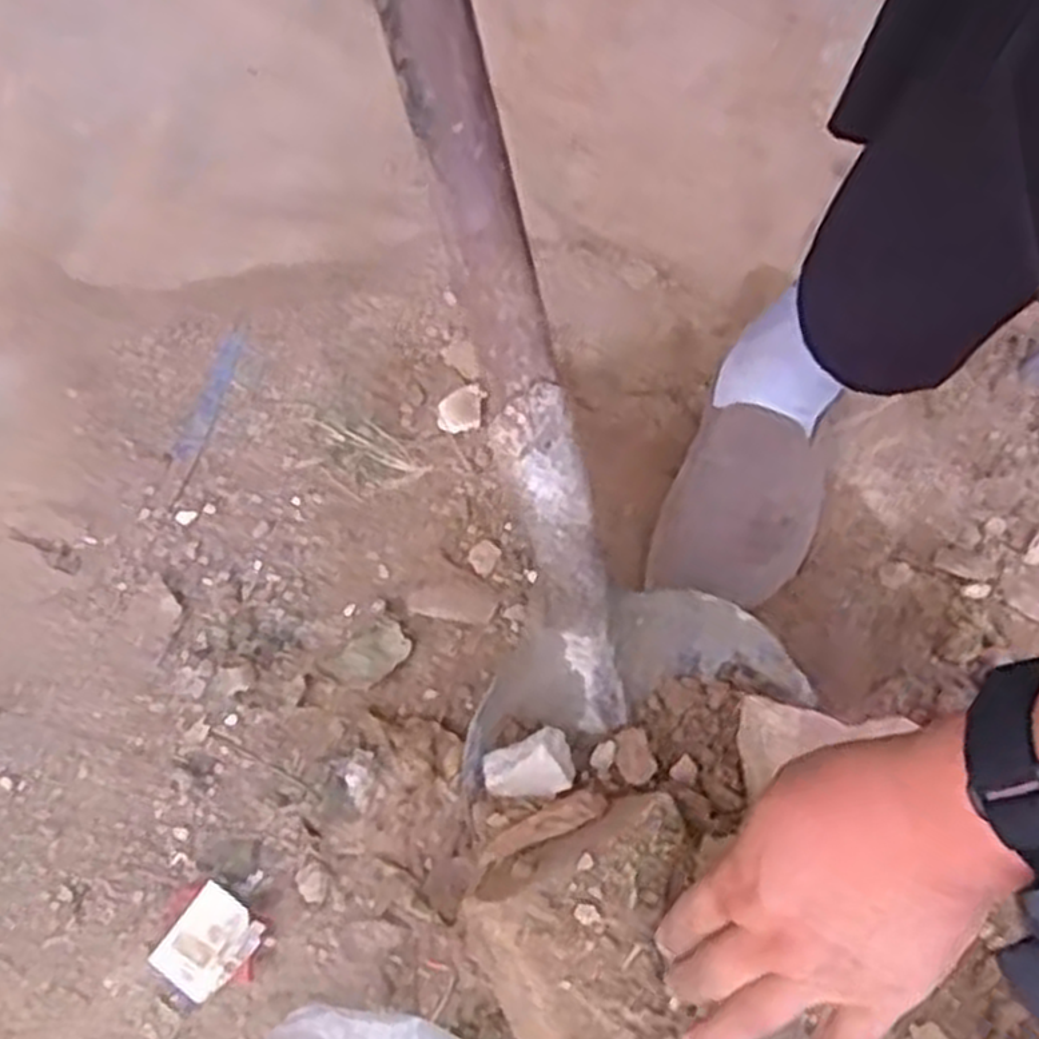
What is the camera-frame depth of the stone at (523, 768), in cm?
55.8
